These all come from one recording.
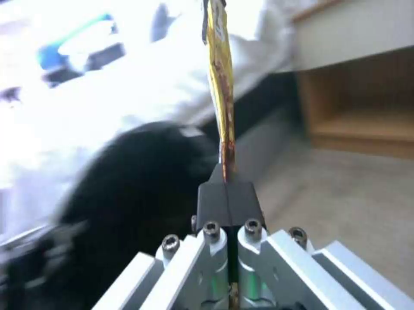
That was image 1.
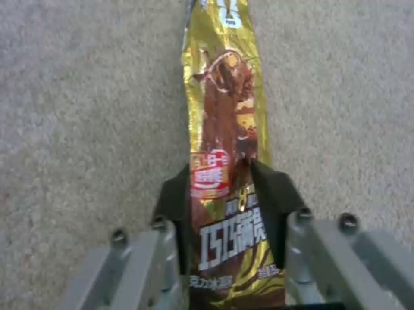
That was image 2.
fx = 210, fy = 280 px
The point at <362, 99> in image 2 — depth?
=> I'd estimate 0.200 m.
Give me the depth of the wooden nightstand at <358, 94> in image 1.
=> Roughly 0.983 m.
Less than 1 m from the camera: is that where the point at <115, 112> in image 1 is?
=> yes
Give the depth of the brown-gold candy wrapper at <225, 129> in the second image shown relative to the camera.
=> That's 0.125 m.
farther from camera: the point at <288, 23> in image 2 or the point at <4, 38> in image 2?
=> The point at <288, 23> in image 2, I'd say.
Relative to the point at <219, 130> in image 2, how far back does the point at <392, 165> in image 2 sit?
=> Just about 0.063 m.
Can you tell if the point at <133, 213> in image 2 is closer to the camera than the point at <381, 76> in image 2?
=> yes
